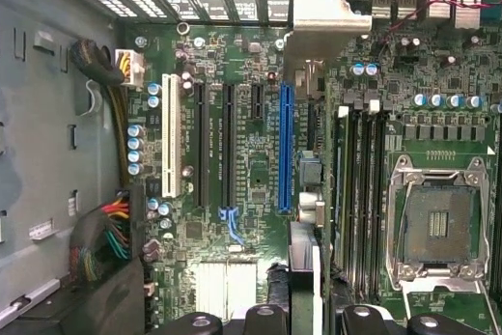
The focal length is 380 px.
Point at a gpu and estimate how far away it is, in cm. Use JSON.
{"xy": [305, 284], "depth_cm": 13.1}
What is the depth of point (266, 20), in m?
0.265
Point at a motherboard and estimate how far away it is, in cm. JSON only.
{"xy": [253, 181], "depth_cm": 28.0}
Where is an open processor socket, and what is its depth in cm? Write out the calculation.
Pixel: (440, 220)
Edges: (437, 169), (437, 284)
Apparent span = 284 − 169 = 115 px
Physical span ≈ 8.5 cm
Depth = focal length × physical span / apparent span = 380 × 8.5 / 115 = 28.1 cm
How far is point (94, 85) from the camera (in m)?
0.230
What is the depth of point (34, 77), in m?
0.183
